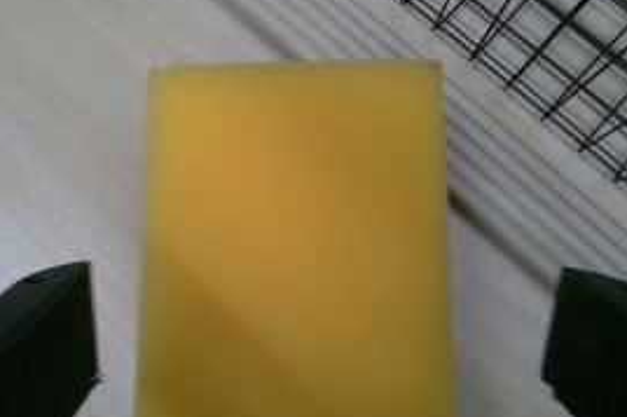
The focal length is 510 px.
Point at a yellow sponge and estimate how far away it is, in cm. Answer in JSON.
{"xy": [295, 394], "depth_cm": 10.7}
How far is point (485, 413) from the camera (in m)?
0.133
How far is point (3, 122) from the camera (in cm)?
15.4
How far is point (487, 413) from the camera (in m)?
0.133
